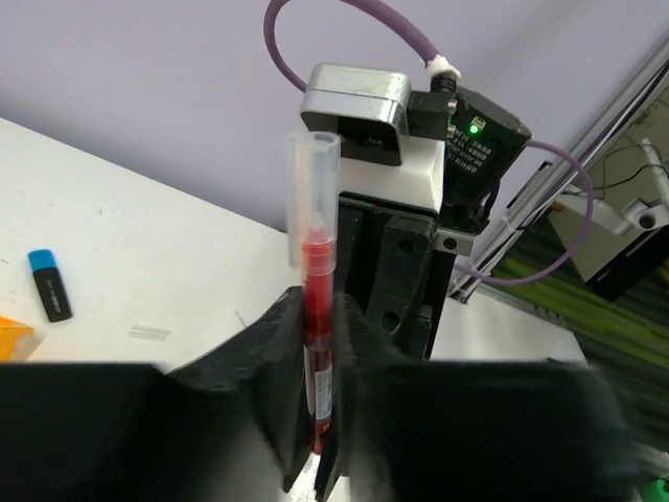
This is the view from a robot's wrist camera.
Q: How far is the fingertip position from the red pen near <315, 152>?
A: 0.063 m
